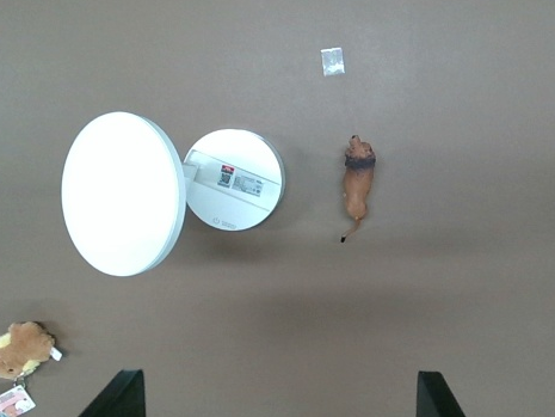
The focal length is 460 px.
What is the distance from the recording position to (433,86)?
0.525 m

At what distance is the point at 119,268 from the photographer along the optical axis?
342 millimetres

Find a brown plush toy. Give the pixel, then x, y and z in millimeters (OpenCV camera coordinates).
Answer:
(20, 349), at (-327, 180, 614)

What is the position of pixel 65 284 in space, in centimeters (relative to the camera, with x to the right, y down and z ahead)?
(-27.7, 10.0, 62.4)

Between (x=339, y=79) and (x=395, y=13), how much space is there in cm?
9.7

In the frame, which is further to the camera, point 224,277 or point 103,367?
point 103,367

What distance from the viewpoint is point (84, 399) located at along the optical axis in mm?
646

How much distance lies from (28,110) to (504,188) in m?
0.591

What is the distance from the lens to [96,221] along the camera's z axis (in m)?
0.351

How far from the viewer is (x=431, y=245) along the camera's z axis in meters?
0.551

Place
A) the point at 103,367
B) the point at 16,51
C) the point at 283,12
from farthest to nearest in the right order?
the point at 103,367, the point at 16,51, the point at 283,12

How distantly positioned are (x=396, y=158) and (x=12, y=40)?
19.27 inches

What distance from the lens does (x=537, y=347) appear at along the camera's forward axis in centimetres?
55.0

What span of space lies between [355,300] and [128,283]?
292 mm

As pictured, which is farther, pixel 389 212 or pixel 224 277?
pixel 224 277

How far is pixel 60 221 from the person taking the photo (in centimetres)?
61.2

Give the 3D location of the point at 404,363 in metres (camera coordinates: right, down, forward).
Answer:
(0.161, 0.197, 0.577)

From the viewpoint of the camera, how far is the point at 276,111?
554mm
